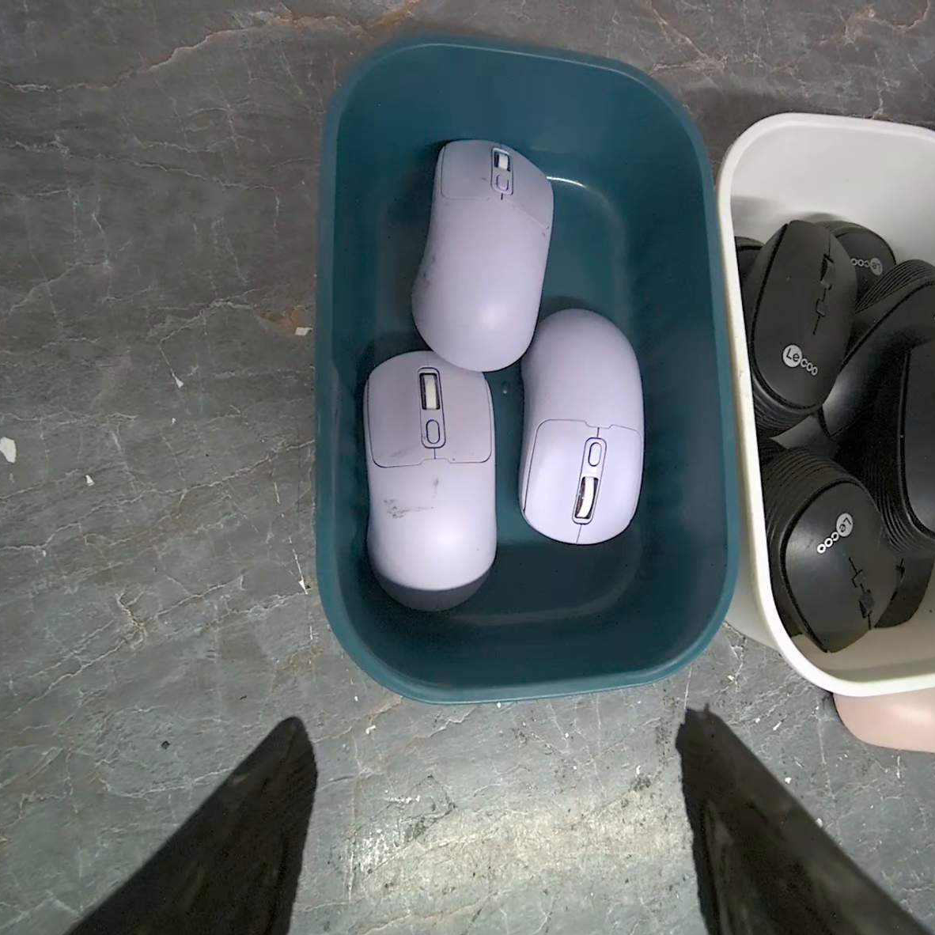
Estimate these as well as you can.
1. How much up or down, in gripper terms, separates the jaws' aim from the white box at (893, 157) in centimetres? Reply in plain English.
Just 9.2cm up.
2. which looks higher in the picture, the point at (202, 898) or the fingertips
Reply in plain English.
In the picture, the fingertips appear higher than the point at (202, 898).
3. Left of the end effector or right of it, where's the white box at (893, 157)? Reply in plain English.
Confirmed: right.
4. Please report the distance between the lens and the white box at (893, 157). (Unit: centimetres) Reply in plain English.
It's about 27.2cm away.
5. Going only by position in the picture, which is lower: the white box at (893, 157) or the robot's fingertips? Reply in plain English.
The robot's fingertips are lower in the picture.
